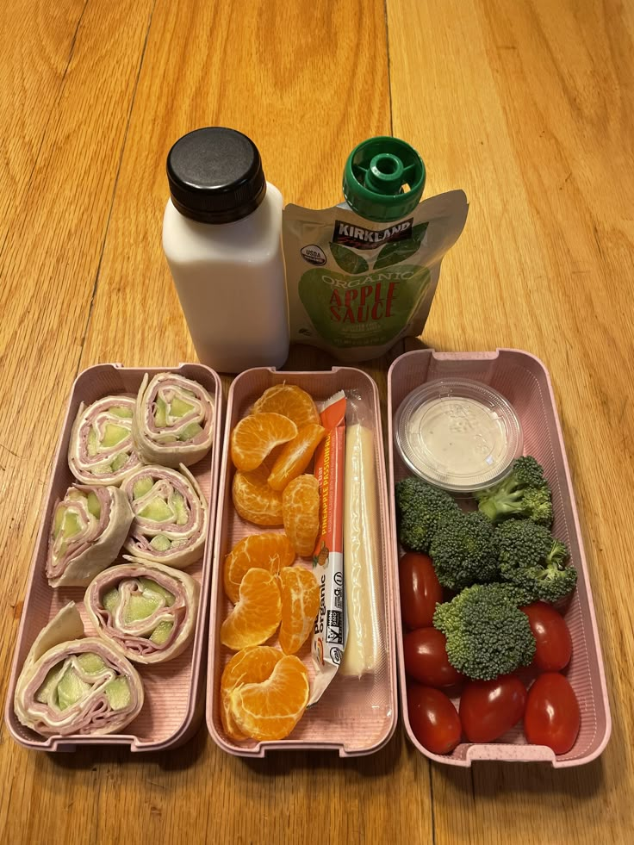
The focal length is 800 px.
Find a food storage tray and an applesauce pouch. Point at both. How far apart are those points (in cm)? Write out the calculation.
Food storage tray: at (567, 528), depth: about 36.3 cm
Applesauce pouch: at (369, 254), depth: about 35.0 cm
Offset across the image: about 15.2 cm
Depth offset = 36.3 - 35.0 = 1.3 cm
Total distance = sqrt(offset across the image^2 + depth offset^2) = sqrt(15.2^2 + 1.3^2) = 15.3 cm
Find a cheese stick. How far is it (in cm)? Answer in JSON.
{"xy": [360, 554], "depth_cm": 35.3}
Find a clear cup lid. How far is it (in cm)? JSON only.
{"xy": [458, 433], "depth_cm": 39.3}
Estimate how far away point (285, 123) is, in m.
0.477
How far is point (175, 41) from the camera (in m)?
0.504
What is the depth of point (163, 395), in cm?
38.0
